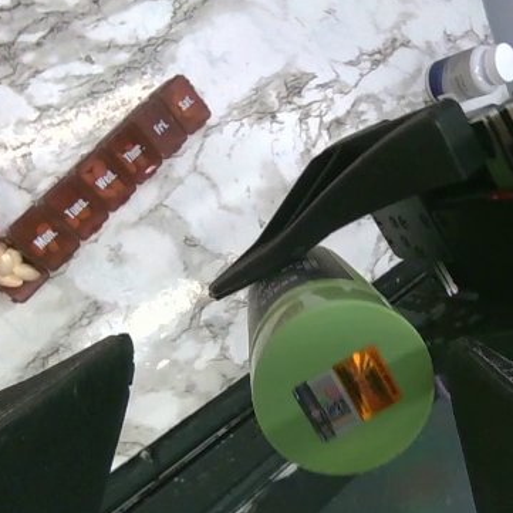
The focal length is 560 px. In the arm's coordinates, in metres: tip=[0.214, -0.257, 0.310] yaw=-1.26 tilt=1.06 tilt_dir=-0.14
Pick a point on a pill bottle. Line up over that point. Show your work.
Pill bottle: at (341, 367)
Where the gripper would land: (288, 344)
Gap right in the image ≈ 0.010 m
Gap up in the image ≈ -0.006 m
Image right, in the arm's axes = (cos(yaw), sin(yaw)) = (cos(-1.26), sin(-1.26)) = (0.306, -0.952)
Image up, in the arm's axes = (-sin(yaw), cos(yaw)) = (0.952, 0.306)
Move = gap right × image right + gap up × image up = 0.010 × (0.306, -0.952) + (-0.006) × (0.952, 0.306) = (-0.003, -0.011) m
New position = tip + move = (0.214, -0.257) + (-0.003, -0.011) = (0.211, -0.268) m
Distance to move = √((-0.003)² + (-0.011)²) = 0.011 m
Lined up before moving (within 0.02 m)? 0.011 < 0.02, so yes
